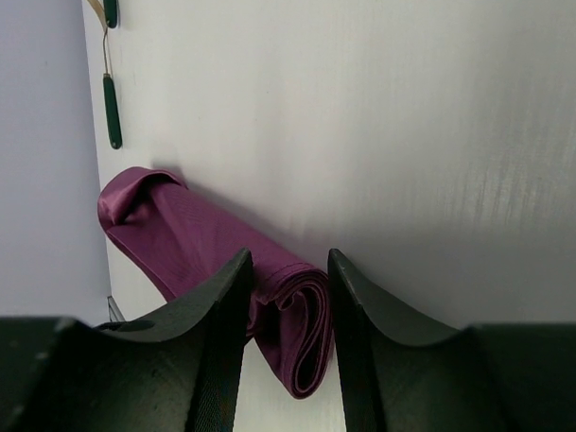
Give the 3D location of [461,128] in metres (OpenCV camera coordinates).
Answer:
(0.050, -0.026, 0.106)

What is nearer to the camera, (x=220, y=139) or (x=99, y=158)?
(x=220, y=139)

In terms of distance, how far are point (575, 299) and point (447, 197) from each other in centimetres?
4.2

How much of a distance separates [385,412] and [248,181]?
15.9cm

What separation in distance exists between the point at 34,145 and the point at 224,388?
2.042 feet

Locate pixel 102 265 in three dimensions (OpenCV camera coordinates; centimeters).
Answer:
(-33.6, 8.9, 67.2)

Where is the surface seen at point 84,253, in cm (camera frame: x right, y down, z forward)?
(-35.6, 6.6, 64.9)

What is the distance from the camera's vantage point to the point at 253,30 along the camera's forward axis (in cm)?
18.5

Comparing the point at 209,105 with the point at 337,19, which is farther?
the point at 209,105

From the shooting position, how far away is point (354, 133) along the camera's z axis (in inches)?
5.52

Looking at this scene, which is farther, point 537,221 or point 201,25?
point 201,25

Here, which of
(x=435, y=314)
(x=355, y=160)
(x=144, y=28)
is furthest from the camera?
(x=144, y=28)

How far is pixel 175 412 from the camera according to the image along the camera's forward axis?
0.06 metres

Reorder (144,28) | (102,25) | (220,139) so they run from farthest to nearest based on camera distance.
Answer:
(102,25) → (144,28) → (220,139)

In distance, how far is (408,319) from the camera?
8.1 centimetres

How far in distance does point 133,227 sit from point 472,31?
246 mm

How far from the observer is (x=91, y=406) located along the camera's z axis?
41 mm

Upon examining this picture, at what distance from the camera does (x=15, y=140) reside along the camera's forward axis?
1.824ft

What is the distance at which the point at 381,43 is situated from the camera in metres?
0.12

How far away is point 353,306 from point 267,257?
7.2 cm

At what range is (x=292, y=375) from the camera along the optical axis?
15.1 centimetres

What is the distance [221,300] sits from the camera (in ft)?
0.30

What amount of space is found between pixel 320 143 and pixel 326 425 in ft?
0.44
